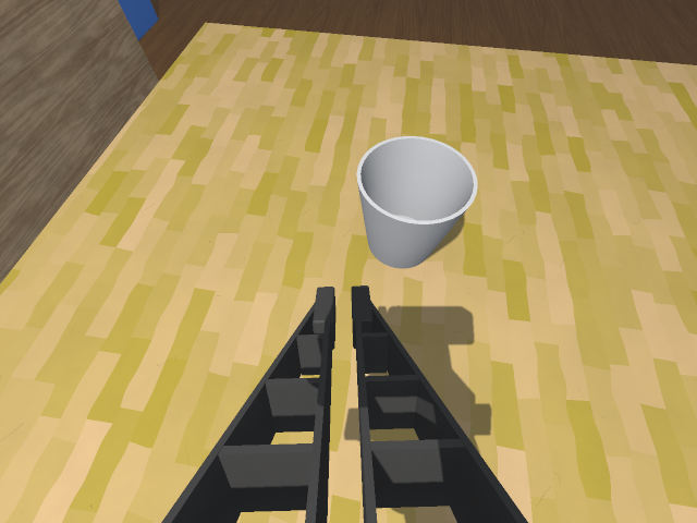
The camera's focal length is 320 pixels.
Is it the cup near x=412, y=194 or pixel x=135, y=150 that's farther from the camera? Format: JSON
Answer: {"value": "pixel x=135, y=150"}
How far is pixel x=543, y=109 to the cup near x=412, y=194? Measure in centimetres. Format: JSON
Answer: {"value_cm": 27.1}
Which has more distance from the camera: pixel x=243, y=10 or pixel x=84, y=388? Format: JSON
Answer: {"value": "pixel x=243, y=10"}
Does the gap between the lens and pixel x=313, y=45 exceed 30cm? Format: JSON
Answer: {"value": true}
How far back from the lens is pixel x=178, y=194? Measure in centimetres. Format: JSON
Answer: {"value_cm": 34.6}
Give me the depth of pixel x=543, y=109. Measure in centimetres. Format: JSON
Answer: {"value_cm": 42.6}
Let me check the distance from pixel x=343, y=195 to pixel x=243, y=10. Measure in centimetres. Format: JSON
Answer: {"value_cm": 249.7}
